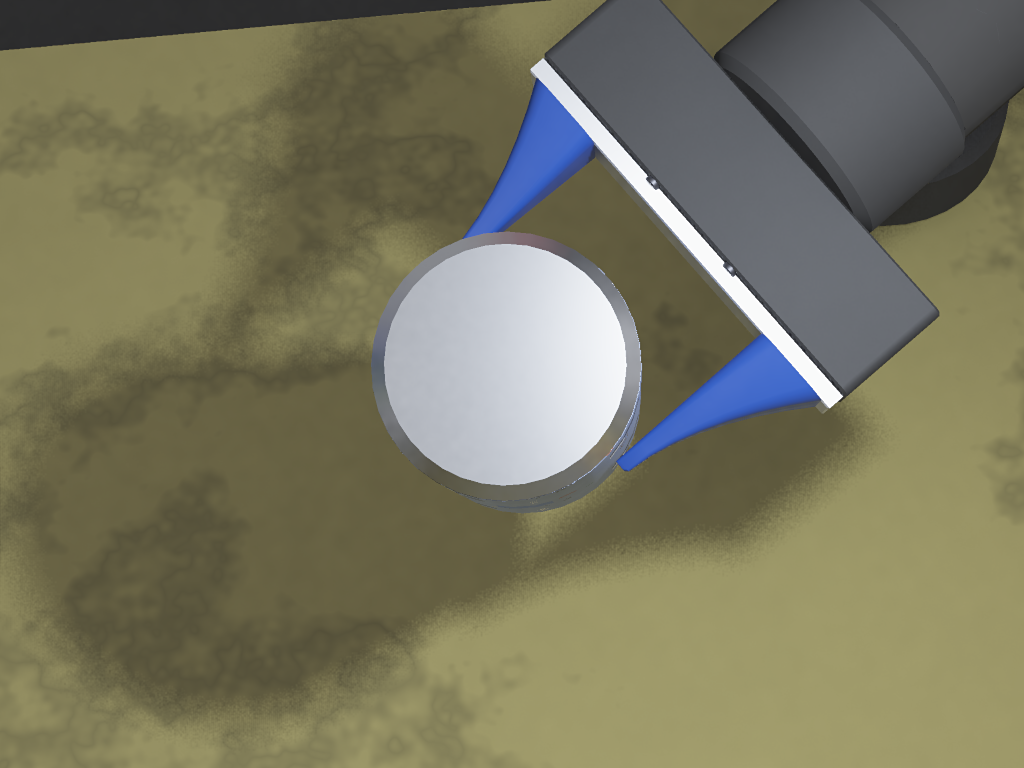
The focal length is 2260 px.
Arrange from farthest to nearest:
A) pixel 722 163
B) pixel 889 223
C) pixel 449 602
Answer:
pixel 889 223
pixel 449 602
pixel 722 163

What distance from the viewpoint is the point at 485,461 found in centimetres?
61.2

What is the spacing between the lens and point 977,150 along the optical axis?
951mm

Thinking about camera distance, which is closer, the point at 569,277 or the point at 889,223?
the point at 569,277

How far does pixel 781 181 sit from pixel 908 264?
0.318m

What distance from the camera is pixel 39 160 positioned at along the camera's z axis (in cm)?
99.3

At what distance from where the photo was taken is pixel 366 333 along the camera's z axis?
945mm

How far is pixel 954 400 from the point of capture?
926 millimetres

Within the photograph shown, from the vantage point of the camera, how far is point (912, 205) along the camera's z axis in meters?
0.956

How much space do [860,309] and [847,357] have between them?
0.047 ft

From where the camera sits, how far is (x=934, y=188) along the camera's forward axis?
950mm

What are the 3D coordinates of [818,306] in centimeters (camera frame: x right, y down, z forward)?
(8.8, -2.2, 65.2)

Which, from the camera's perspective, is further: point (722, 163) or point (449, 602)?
point (449, 602)

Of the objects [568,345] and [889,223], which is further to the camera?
[889,223]

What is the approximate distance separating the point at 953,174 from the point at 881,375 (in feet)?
0.300

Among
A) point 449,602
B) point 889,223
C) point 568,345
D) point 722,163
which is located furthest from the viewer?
point 889,223

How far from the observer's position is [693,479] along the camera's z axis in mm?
907

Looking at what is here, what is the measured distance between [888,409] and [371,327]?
8.52 inches

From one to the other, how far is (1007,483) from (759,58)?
31.8cm

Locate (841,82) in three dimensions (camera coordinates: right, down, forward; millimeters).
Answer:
(93, -85, 636)

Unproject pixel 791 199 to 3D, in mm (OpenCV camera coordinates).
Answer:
(81, -53, 655)

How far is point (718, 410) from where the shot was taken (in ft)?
2.153

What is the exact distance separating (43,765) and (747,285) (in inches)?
13.90
